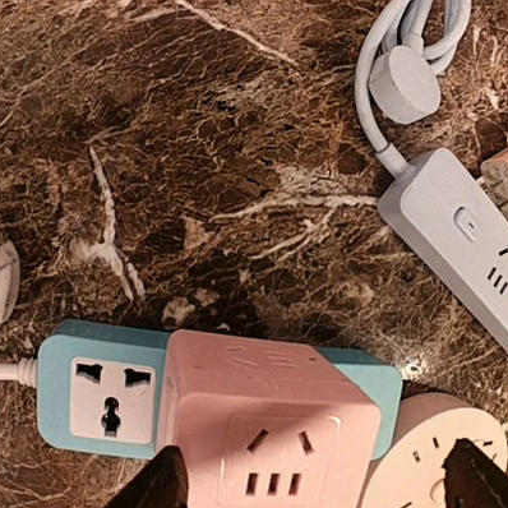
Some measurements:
Work out how far left or right the peach adapter located at (x=275, y=432) is from the claw. Give it in centimetres. -> 1.1 cm left
I want to know how far the peach adapter located at (x=275, y=432) is from the camera. Give it in centimetres. -> 10.8 cm
